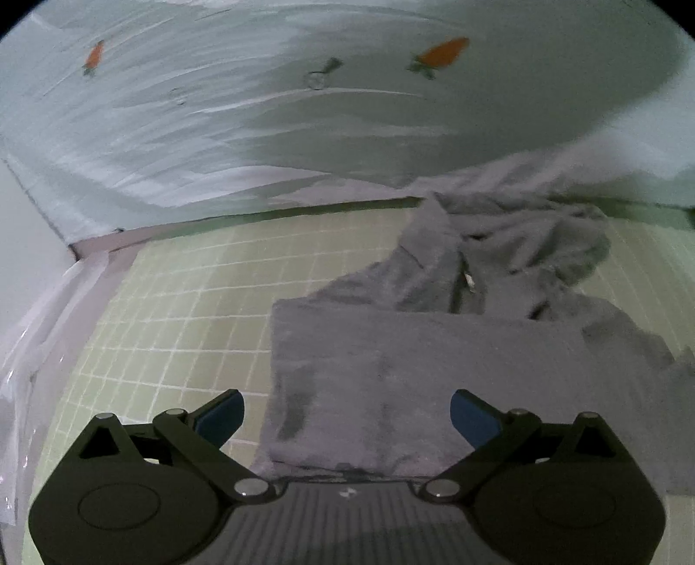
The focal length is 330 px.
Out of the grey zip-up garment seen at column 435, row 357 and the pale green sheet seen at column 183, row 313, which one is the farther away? pale green sheet
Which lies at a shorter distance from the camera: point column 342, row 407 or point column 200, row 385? point column 342, row 407
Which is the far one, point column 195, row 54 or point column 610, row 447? point column 195, row 54
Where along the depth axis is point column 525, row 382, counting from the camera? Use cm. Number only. 22.5
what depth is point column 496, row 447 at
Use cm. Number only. 7.0
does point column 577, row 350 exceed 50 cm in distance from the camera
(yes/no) no
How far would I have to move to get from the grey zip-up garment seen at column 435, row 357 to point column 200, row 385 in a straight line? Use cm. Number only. 22.7
